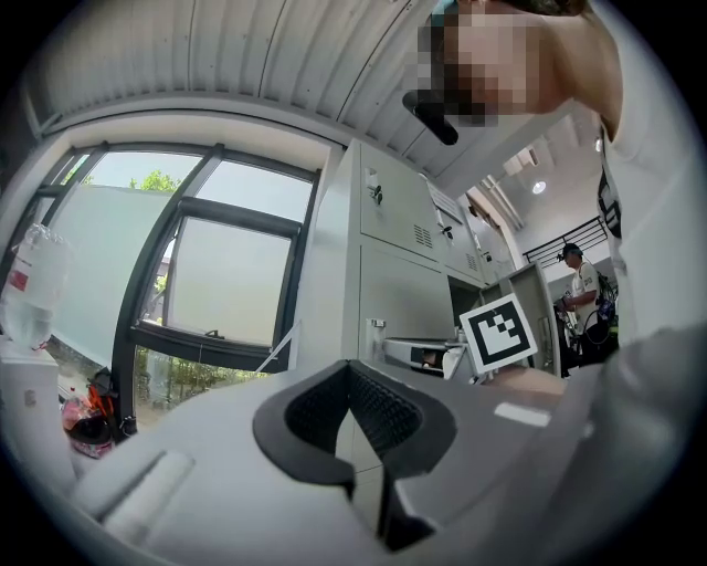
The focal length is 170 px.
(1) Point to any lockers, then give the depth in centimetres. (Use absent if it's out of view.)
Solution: <398, 287>, 34.0 centimeters
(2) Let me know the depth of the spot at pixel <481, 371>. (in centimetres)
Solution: 12.6 centimeters from the camera.
